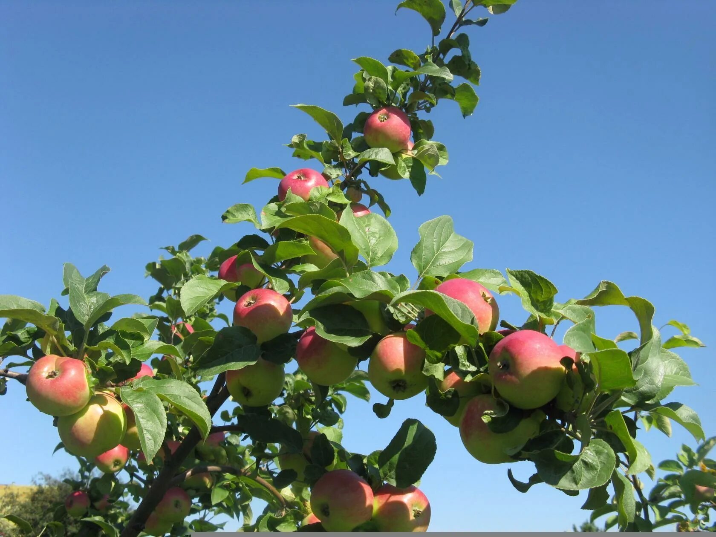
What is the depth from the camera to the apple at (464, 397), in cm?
154.2
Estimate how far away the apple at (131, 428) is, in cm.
213.5
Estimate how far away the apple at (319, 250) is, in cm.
218.4
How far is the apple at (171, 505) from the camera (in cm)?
312.9
